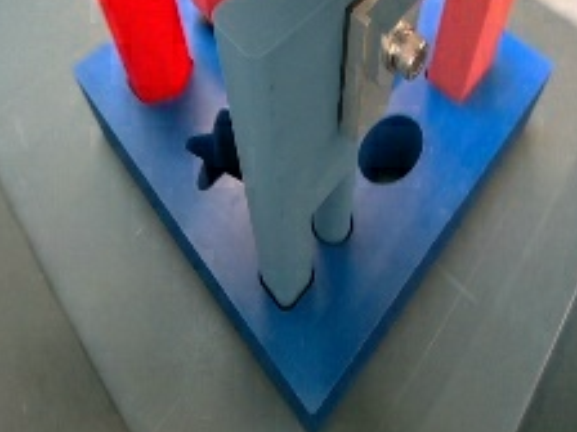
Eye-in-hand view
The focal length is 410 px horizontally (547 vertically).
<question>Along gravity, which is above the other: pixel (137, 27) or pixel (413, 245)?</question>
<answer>Pixel (137, 27)</answer>
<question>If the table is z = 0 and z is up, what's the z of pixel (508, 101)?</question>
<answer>4.8 cm</answer>
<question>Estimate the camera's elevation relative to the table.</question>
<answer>23.4 cm</answer>
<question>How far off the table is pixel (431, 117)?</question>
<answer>4.8 cm</answer>
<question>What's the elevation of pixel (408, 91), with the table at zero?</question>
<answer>4.8 cm</answer>
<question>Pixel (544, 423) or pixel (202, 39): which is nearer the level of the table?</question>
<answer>Pixel (544, 423)</answer>
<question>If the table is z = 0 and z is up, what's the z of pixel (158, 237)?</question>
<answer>0.0 cm</answer>
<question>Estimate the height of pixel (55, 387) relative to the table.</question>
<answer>2.3 cm</answer>
